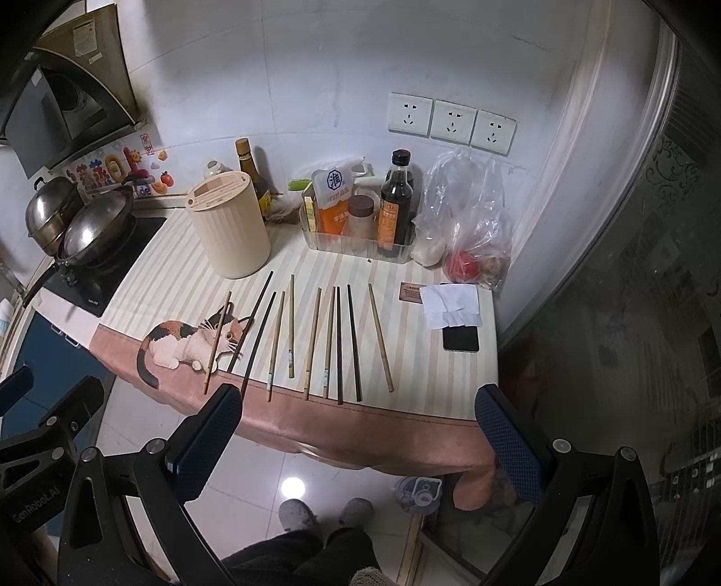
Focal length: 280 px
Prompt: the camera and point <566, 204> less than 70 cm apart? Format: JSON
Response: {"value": true}

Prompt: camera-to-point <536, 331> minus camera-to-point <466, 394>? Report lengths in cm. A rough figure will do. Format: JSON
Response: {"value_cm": 16}

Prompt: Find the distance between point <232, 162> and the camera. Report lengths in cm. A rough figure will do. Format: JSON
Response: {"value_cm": 62}

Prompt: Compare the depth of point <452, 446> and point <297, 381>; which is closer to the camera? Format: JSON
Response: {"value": "point <452, 446>"}

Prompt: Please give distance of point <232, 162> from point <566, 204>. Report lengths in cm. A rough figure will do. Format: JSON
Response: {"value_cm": 78}

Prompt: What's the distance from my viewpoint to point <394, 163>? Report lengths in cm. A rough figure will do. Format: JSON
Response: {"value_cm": 46}

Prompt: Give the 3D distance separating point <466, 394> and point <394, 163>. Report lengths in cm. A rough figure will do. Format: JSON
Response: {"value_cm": 45}

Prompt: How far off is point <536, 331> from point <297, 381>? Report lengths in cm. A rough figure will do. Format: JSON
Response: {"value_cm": 62}

